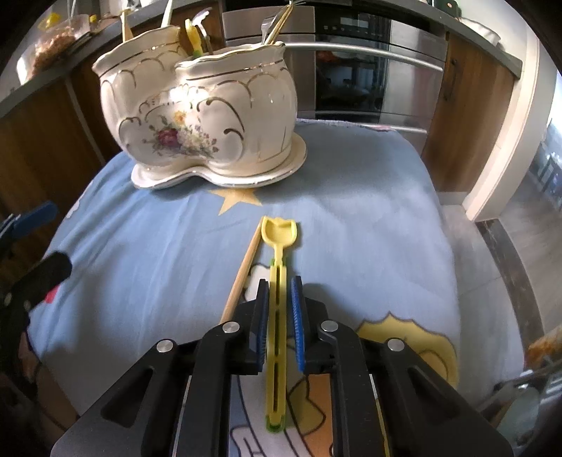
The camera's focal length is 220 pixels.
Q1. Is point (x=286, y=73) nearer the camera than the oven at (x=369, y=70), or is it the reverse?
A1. In the depth comparison of point (x=286, y=73) and the oven at (x=369, y=70), the closer one is point (x=286, y=73).

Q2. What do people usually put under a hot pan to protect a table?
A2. A trivet

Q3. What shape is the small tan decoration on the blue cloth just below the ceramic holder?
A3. It is shaped like a star.

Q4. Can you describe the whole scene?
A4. A blue surface with printed decorations holds a white ceramic utensil holder, a thin wooden stick and a long yellow-green utensil. Dark gripper fingers reach in from the bottom edge. Behind are wooden cabinets, a dark counter and a steel oven.

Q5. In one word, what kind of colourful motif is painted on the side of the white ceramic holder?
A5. Floral

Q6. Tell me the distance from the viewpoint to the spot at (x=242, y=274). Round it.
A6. The spot at (x=242, y=274) appears at a camera distance of 14 cm.

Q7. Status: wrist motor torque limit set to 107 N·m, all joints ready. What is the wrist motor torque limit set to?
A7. The wrist motor torque limit is set to 107 N·m.

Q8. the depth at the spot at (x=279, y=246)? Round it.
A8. Judging by eye, the spot at (x=279, y=246) is 14 cm from the camera.

